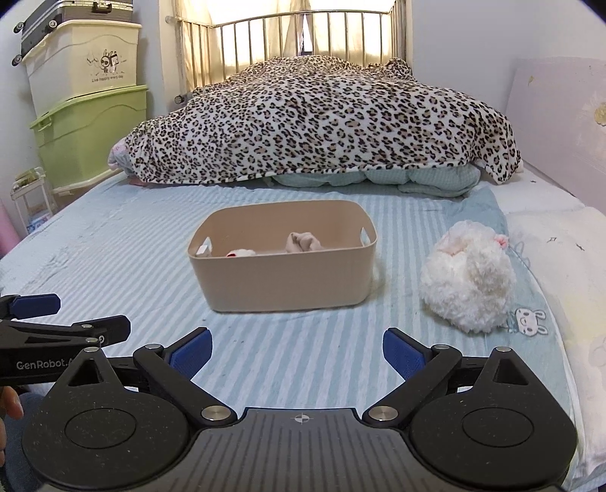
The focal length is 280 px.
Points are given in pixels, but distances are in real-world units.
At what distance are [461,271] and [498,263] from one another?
0.068 meters

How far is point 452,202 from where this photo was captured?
0.785 meters

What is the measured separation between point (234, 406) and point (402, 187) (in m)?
0.821

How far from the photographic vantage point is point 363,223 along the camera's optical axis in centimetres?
51.0

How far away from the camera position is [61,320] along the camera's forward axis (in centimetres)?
42.3

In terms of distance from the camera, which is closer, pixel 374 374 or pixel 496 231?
pixel 374 374

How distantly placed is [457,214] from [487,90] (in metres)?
0.974

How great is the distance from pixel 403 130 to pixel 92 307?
0.906 meters

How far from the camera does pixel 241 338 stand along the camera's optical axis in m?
0.414

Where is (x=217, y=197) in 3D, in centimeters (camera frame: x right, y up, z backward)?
(-27.4, 22.3, -87.5)

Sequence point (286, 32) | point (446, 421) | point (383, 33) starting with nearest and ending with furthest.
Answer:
point (446, 421) → point (383, 33) → point (286, 32)

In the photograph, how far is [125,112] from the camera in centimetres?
120.5

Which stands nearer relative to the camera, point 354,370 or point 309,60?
point 354,370

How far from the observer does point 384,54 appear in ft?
5.081

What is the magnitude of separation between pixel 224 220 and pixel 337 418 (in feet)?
1.780

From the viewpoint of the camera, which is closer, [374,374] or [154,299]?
[374,374]

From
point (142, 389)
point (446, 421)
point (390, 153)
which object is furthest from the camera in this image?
point (390, 153)

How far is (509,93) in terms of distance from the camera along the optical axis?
0.974 metres

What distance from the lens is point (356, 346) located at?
0.394 m

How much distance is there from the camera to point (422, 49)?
1006 mm

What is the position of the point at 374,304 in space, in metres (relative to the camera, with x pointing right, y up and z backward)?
(0.121, -0.064, -0.460)

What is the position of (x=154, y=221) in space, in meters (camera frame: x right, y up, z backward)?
(-0.438, 0.133, -0.758)

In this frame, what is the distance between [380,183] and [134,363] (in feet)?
3.055
